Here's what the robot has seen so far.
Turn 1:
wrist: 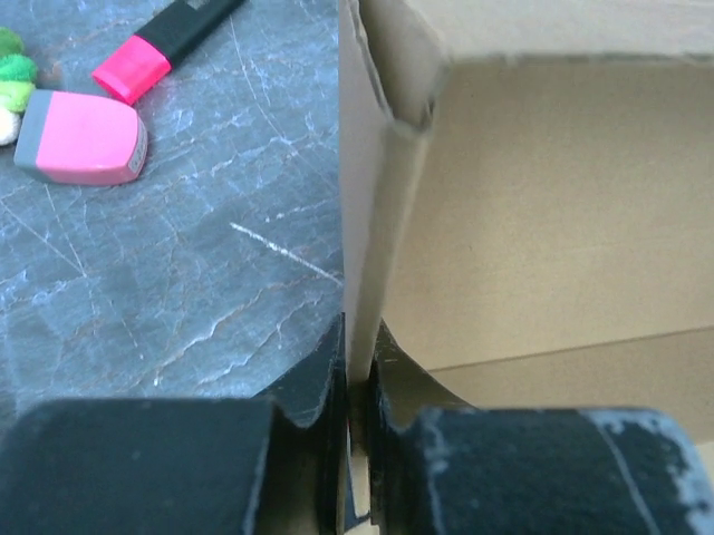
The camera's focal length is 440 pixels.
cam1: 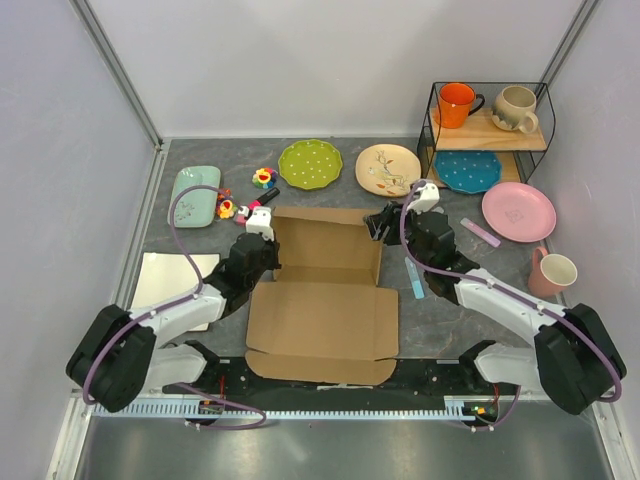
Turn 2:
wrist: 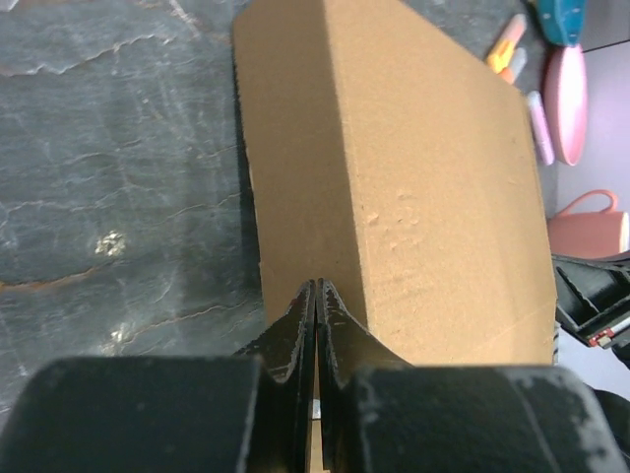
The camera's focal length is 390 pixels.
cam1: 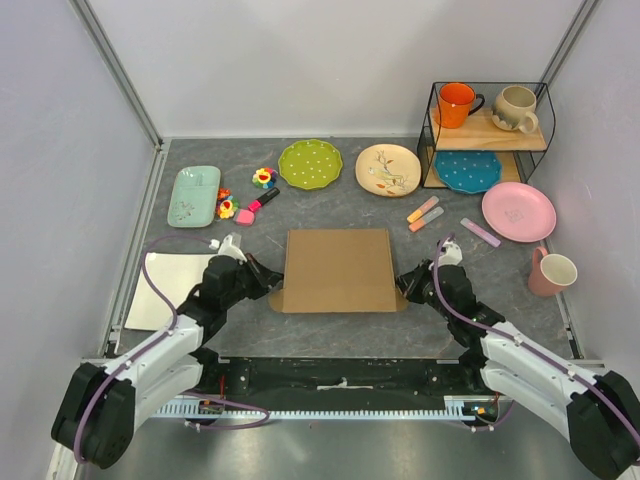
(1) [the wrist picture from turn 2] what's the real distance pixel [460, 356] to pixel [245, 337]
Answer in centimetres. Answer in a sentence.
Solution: The segment joining pixel [460, 356] and pixel [245, 337] has a length of 11.0 cm.
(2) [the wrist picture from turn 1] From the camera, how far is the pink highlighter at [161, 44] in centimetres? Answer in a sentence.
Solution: From the lens, the pink highlighter at [161, 44] is about 23.6 cm away.
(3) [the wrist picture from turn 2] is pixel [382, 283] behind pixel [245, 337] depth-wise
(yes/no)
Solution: no
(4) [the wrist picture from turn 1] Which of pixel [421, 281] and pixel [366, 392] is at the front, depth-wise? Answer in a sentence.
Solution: Looking at pixel [421, 281] and pixel [366, 392], what sits nearer the lens is pixel [366, 392].
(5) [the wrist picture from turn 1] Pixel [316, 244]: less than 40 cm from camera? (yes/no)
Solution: yes
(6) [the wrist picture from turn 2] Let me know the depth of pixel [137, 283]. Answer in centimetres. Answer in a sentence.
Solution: Along the camera's viewing axis, pixel [137, 283] is 16.3 cm out.
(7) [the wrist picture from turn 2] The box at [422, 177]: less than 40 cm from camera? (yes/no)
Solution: yes
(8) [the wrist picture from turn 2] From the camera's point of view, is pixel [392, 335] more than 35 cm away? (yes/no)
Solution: no
